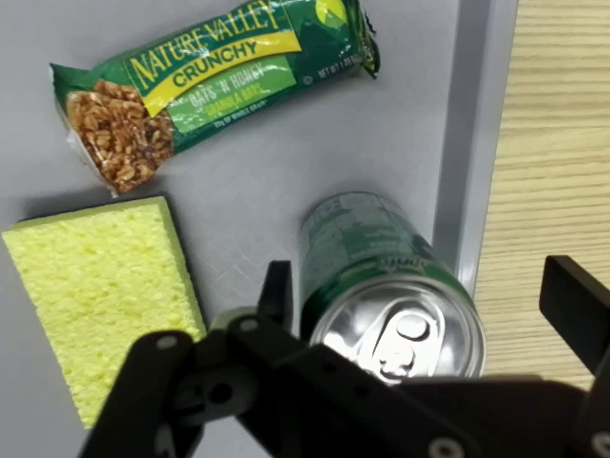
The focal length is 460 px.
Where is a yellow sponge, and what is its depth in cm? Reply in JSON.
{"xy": [103, 292], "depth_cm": 21.5}
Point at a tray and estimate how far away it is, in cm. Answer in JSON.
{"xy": [390, 133], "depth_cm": 22.0}
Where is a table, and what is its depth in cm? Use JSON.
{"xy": [606, 159], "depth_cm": 23.5}
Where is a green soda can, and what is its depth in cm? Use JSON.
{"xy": [374, 261], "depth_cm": 14.0}
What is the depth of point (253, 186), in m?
0.223
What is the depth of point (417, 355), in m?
0.137
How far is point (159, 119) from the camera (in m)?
0.188
